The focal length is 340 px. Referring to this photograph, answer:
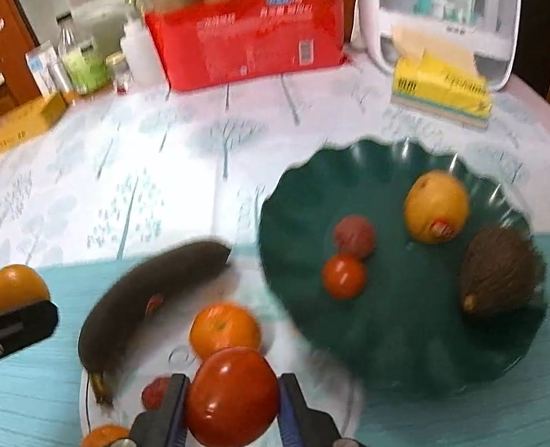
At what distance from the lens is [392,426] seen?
0.17 metres

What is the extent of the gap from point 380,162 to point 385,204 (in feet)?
0.16

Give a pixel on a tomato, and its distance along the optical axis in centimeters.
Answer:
(231,398), 8.9 centimeters

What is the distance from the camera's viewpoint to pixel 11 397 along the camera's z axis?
194mm

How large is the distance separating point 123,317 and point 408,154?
295 mm

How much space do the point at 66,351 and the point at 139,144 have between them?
28.5 cm

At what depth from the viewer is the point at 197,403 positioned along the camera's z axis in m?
0.09

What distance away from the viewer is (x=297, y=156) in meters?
0.36

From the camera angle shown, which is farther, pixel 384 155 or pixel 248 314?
pixel 384 155

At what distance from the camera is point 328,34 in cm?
46.6

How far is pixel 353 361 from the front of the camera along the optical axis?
0.18 metres

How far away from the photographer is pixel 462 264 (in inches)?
8.31

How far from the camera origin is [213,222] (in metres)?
0.30

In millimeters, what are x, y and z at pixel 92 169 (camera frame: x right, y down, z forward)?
(-235, -82, 397)

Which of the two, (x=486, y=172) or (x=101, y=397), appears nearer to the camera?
(x=101, y=397)

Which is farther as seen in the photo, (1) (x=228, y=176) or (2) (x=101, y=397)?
(1) (x=228, y=176)

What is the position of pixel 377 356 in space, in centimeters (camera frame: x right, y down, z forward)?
(6.7, 8.0, 19.4)

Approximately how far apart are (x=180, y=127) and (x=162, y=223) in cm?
18.0
